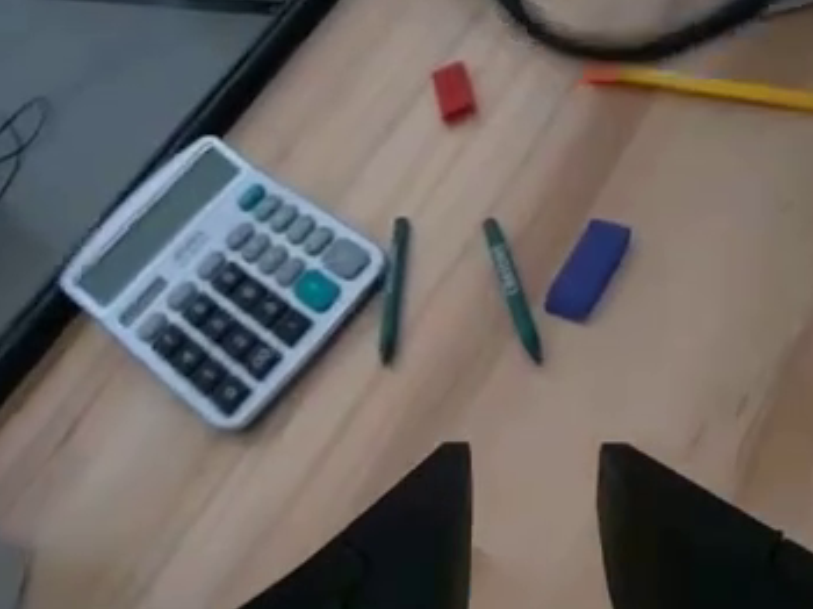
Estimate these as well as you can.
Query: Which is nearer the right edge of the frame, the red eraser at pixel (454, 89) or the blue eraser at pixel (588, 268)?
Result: The blue eraser.
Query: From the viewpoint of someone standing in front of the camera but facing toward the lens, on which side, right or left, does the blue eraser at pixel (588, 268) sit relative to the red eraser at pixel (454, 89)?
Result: Left.
